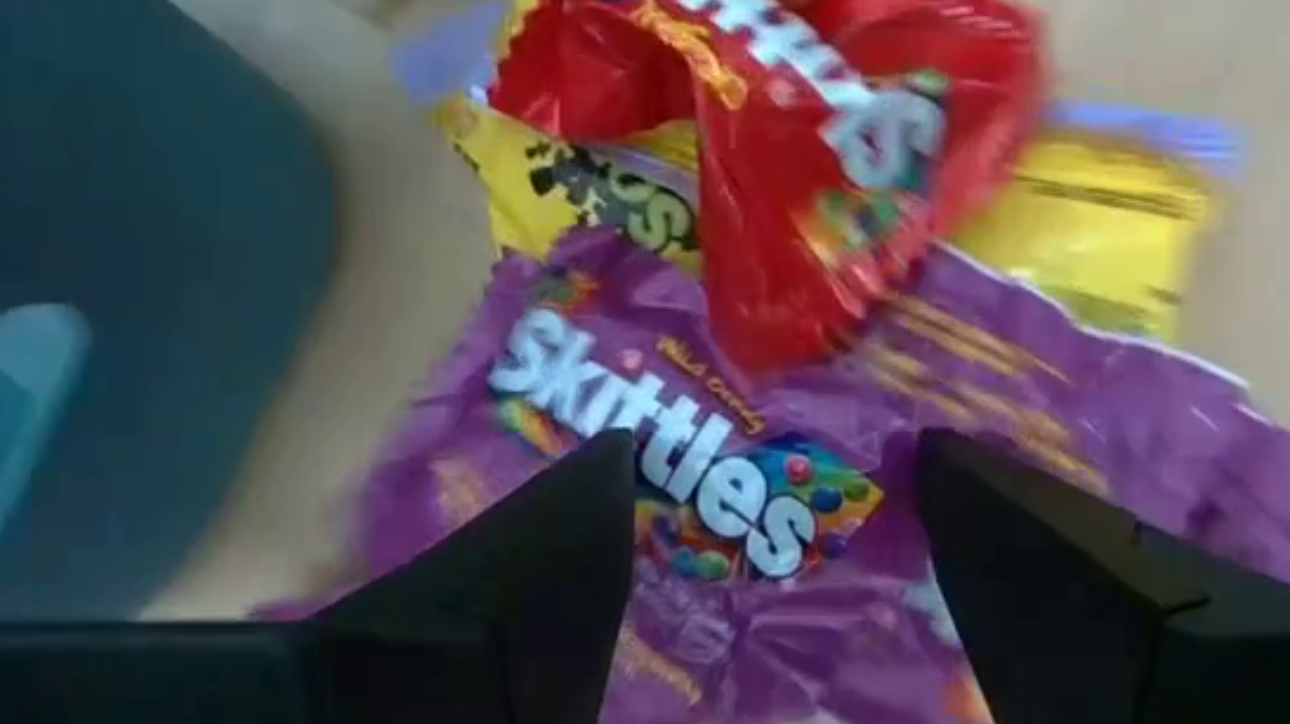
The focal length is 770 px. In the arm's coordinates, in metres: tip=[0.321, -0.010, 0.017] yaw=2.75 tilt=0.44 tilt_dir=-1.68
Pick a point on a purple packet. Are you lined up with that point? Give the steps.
Purple packet: pixel (711, 470)
Spot straight below the gripper: (787, 469)
Offset right in the image ~ -0.011 m
Offset up in the image ~ 0.000 m
Image right, in the arm's axes = (cos(yaw), sin(yaw)) = (cos(2.75), sin(2.75)) = (-0.924, 0.382)
Image up, in the arm's axes = (-sin(yaw), cos(yaw)) = (-0.382, -0.924)
Move = offset right * image right + offset up * image up = -0.011 * (-0.924, 0.382) + 0.000 * (-0.382, -0.924) = (0.010, -0.004) m
Goal = tip + move = (0.321, -0.010) + (0.010, -0.004) = (0.331, -0.014) m
Distance to move = sqrt(0.010**2 + (-0.004)**2) = 0.011 m
Lined up (within 0.02 m)? 0.011 < 0.02, so yes
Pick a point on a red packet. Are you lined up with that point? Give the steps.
Red packet: pixel (781, 119)
Spot straight below the gripper: (787, 469)
Offset right in the image ~ 0.000 m
Offset up in the image ~ 0.044 m
Image right, in the arm's axes = (cos(yaw), sin(yaw)) = (cos(2.75), sin(2.75)) = (-0.924, 0.382)
Image up, in the arm's axes = (-sin(yaw), cos(yaw)) = (-0.382, -0.924)
Move = offset right * image right + offset up * image up = 0.000 * (-0.924, 0.382) + 0.044 * (-0.382, -0.924) = (-0.017, -0.041) m
Goal = tip + move = (0.321, -0.010) + (-0.017, -0.041) = (0.304, -0.051) m
Distance to move = sqrt((-0.017)**2 + (-0.041)**2) = 0.044 m
Lined up (within 0.02 m)? 0.044 >= 0.02, so no
